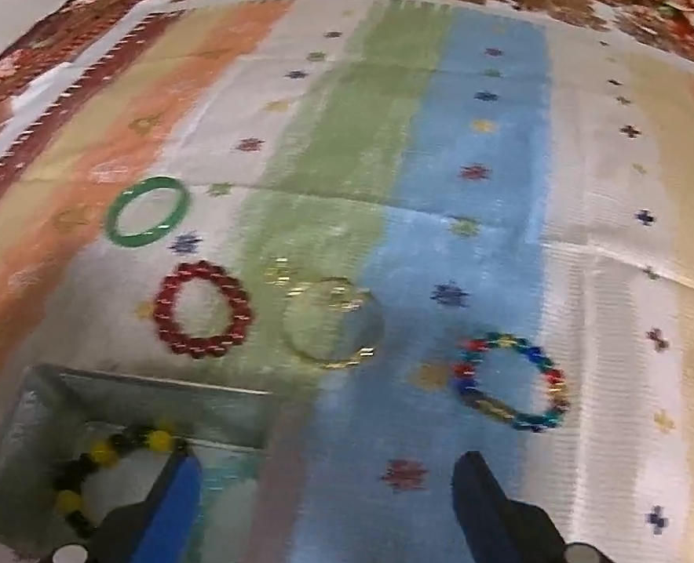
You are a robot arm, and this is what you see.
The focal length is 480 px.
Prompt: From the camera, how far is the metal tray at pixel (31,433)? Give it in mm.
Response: 207

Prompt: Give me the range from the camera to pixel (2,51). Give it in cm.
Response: 71.9

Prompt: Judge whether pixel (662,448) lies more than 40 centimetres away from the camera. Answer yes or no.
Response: No.

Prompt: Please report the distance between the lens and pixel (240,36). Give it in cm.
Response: 56.4

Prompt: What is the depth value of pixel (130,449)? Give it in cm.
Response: 24.4

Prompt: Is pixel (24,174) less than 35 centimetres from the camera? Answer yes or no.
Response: No.

